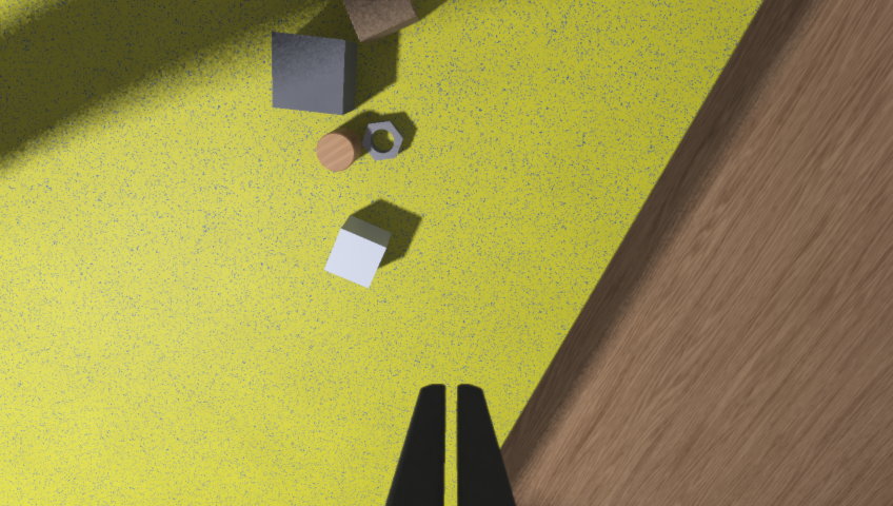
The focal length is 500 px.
Q: am i left of the cylinder
(yes/no)
A: no
Q: am i left of pixel (x=586, y=235)
(yes/no)
A: yes
Q: am i left of the block at (x=313, y=73)
(yes/no)
A: no
Q: am i left of the nut
(yes/no)
A: no
Q: am i left of the block at (x=358, y=251)
(yes/no)
A: no
